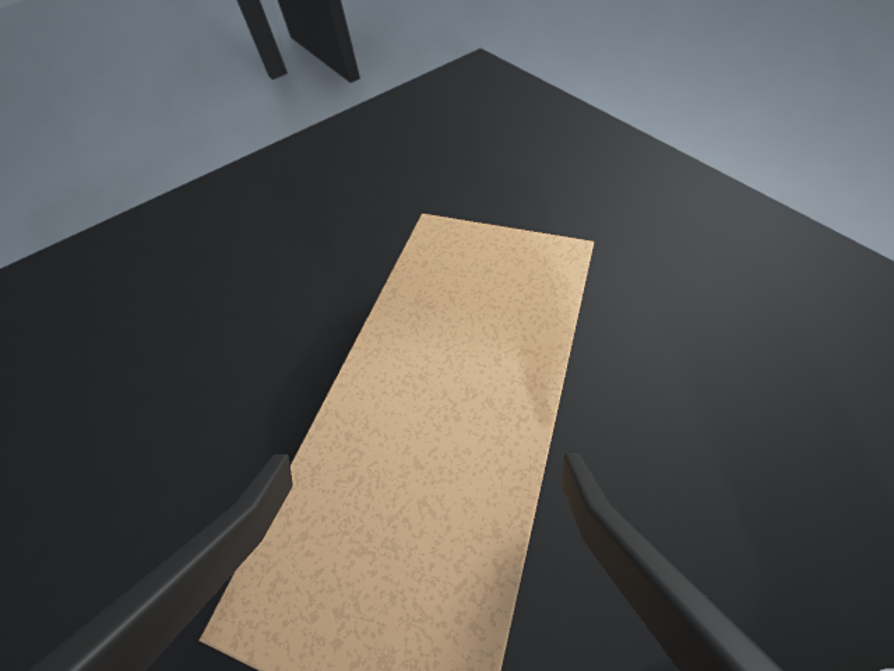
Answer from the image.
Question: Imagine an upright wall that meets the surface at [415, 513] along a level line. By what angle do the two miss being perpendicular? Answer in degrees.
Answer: 0 deg

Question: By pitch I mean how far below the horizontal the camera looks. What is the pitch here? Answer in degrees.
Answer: 57 deg

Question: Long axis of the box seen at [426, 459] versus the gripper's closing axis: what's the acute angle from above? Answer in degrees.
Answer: 71 deg

